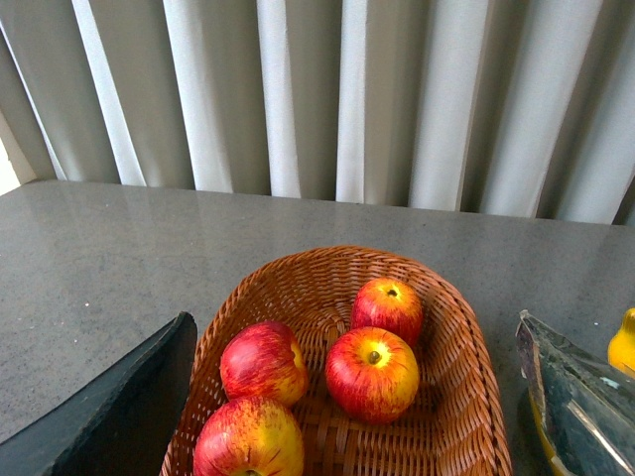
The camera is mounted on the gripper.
Q1. Compute the depth of pixel (x=307, y=257) in camera coordinates. In metres, please.
A1. 0.451 meters

Q2. whether pixel (x=165, y=183) is farther from the viewer than pixel (x=204, y=247)
A2. Yes

Q3. Which of pixel (x=195, y=58) and pixel (x=238, y=386) is the camera farther from?
A3. Pixel (x=195, y=58)

Q4. How far is pixel (x=337, y=417) from where the picture was taken? In metres, please.
A4. 0.334 meters

Q5. Depth of pixel (x=256, y=316) from the viewer? In metres, please.
A5. 0.406 meters

Q6. Measure how far pixel (x=165, y=183) and pixel (x=256, y=316) are from each other. In metres, please.
A6. 0.480 meters

